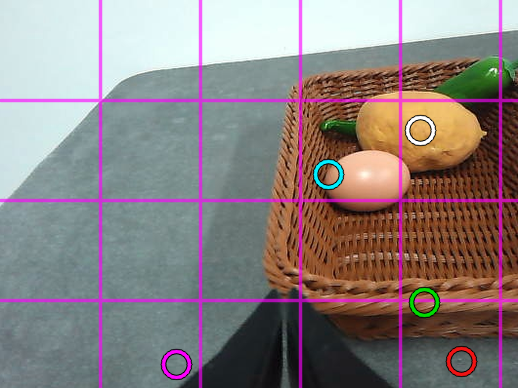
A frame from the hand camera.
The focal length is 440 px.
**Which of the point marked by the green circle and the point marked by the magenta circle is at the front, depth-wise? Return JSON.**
{"result": "point marked by the green circle"}

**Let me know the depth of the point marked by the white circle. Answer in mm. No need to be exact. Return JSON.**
{"result_mm": 315}

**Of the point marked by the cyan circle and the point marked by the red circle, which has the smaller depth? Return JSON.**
{"result": "point marked by the red circle"}

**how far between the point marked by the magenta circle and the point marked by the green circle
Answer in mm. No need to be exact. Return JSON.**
{"result_mm": 141}

